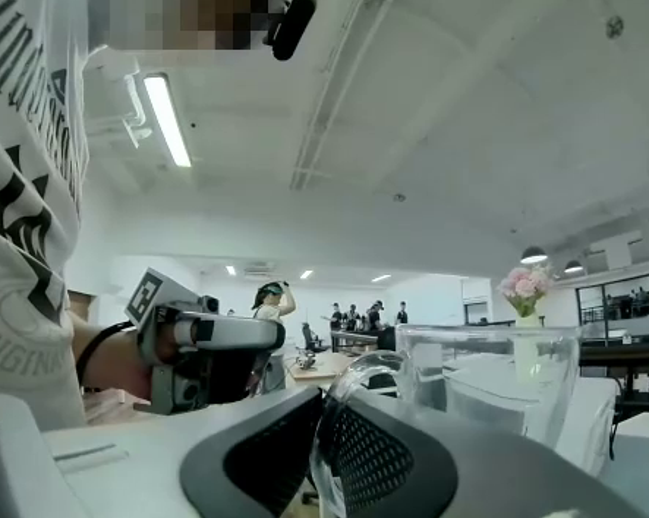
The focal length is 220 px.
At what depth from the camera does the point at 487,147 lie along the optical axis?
2.652 meters

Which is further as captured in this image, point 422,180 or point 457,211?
point 457,211

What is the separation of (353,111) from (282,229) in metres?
2.024

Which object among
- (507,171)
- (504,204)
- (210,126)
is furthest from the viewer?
(504,204)

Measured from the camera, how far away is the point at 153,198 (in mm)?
3192

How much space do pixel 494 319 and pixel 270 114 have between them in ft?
19.973

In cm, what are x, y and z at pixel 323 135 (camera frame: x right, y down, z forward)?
(-2.3, -156.6, 265.2)

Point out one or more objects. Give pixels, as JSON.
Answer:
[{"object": "cup", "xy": [492, 382]}]

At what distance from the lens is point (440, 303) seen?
5117 millimetres

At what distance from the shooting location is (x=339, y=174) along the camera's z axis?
362.5 cm

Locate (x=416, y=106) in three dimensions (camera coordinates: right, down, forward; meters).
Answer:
(1.068, -1.839, 2.280)

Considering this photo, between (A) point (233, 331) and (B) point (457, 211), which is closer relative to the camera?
(A) point (233, 331)

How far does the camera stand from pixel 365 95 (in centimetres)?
222.5

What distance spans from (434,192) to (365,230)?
155.4cm

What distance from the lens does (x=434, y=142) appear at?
9.114 feet

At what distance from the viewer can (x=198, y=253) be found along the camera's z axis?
3254 millimetres

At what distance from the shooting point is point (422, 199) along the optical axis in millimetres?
4215

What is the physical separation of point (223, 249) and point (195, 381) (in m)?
3.501
